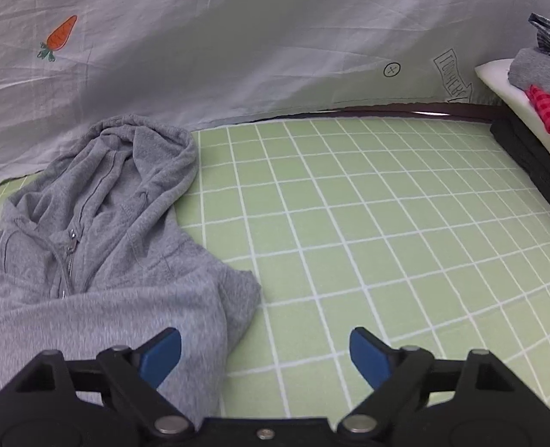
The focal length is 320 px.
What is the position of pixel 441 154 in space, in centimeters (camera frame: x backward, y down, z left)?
(-38.7, -9.7, -22.3)

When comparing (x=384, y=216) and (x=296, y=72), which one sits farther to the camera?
(x=296, y=72)

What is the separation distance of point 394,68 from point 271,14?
17.8 cm

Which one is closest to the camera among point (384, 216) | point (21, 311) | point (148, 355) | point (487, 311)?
point (148, 355)

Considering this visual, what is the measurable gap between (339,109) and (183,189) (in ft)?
0.902

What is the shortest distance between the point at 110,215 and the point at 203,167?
0.121 m

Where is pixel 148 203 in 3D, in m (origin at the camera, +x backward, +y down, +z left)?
(-0.277, -0.020, 0.115)

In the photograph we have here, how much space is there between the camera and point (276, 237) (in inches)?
10.67

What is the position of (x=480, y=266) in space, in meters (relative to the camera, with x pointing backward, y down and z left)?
(-0.246, 0.035, -0.187)

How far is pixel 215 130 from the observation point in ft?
1.360

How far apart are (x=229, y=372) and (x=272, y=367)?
0.090ft

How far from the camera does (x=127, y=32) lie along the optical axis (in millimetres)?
311

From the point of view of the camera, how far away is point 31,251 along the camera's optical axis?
205mm

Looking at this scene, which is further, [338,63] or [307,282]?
[338,63]

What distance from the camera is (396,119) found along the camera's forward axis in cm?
45.4

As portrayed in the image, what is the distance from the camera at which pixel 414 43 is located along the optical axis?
14.01 inches

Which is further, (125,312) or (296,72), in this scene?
(296,72)

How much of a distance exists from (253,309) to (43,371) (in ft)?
0.498

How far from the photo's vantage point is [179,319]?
18.1 centimetres

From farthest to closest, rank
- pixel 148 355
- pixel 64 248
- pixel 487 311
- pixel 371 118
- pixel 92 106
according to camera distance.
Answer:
1. pixel 371 118
2. pixel 92 106
3. pixel 64 248
4. pixel 487 311
5. pixel 148 355

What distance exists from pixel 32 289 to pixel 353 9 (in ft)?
1.504

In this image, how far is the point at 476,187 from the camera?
1.096ft

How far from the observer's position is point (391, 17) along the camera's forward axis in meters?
0.336
